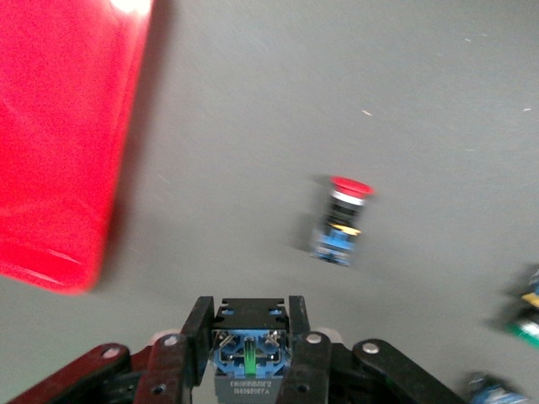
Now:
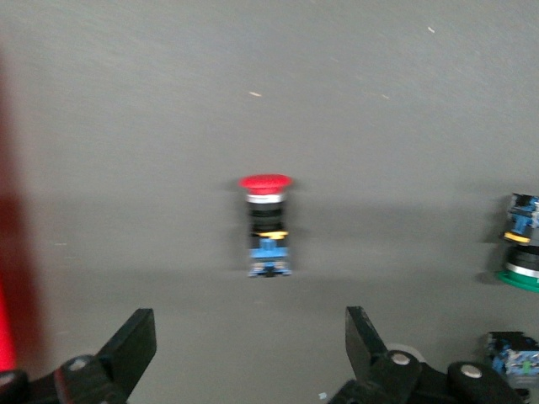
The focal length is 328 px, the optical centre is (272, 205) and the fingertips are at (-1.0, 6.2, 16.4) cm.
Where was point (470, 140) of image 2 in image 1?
[525, 208]
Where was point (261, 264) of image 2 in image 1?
[325, 249]
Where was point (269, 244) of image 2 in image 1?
[338, 235]
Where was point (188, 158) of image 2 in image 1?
[294, 146]
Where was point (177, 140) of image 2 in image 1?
[291, 129]
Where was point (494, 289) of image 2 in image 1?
[500, 337]
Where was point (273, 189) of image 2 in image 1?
[356, 193]
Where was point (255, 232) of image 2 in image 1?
[329, 222]
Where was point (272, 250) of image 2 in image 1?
[339, 241]
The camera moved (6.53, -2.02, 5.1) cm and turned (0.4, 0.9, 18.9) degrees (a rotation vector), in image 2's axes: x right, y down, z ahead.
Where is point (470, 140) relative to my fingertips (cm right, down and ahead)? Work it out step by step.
Same point in image 1: (525, 208)
Lens distortion: small
Corrected for the turn = (525, 208) rotated by (-0.4, -0.9, -18.9) degrees = (505, 130)
Shift in x = 505 − 470 = 35 px
Pixels from centre = 505 − 272 = 233 px
Depth = (focal length × move right − pixels from centre × move ahead) ÷ shift = (328 × 6.53 − 233 × 5.1) ÷ 35 = (2141.84 − 1188.3) ÷ 35 = 953.54 ÷ 35 = 27.2 cm
Right of the camera ≈ 16.7 cm
Down from the camera ≈ -5.4 cm
Offset = (right, down, depth) − fingertips = (16.7, -5.4, 27.2) − (-1.0, 6.2, 16.4) = (17.7, -11.6, 10.8) cm
Between the fingers? no
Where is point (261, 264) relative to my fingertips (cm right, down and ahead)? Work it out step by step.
Same point in image 1: (325, 249)
Lens distortion: small
Corrected for the turn = (325, 249) rotated by (-0.4, -0.9, -18.9) degrees = (332, 232)
Shift in x = 332 − 261 = 71 px
Pixels from centre = 332 − 272 = 60 px
Depth = (focal length × move right − pixels from centre × move ahead) ÷ shift = (328 × 6.53 − 60 × 5.1) ÷ 71 = (2141.84 − 306) ÷ 71 = 1835.84 ÷ 71 = 25.9 cm
Right of the camera = (x − centre x) × depth ÷ focal length = (261 − 272) × 25.9 ÷ 328 = -0.9 cm
Down from the camera = (y − centre y) × depth ÷ focal length = (264 − 205) × 25.9 ÷ 328 = 4.7 cm
Offset = (right, down, depth) − fingertips = (-0.9, 4.7, 25.9) − (-1.0, 6.2, 16.4) = (0.1, -1.5, 9.5) cm
Between the fingers? no
